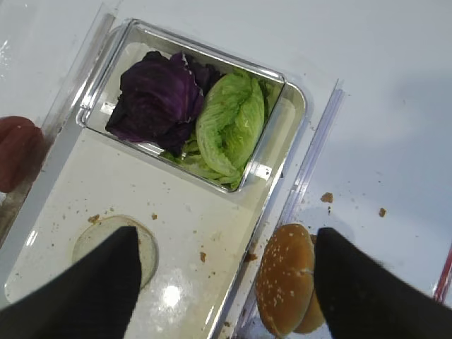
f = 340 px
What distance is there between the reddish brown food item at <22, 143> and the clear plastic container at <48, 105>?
Straight line: 7.0 centimeters.
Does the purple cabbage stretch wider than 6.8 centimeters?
Yep.
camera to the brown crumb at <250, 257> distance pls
Its depth is about 37.5 centimeters.
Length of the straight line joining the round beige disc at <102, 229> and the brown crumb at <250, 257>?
Around 16.9 centimeters.
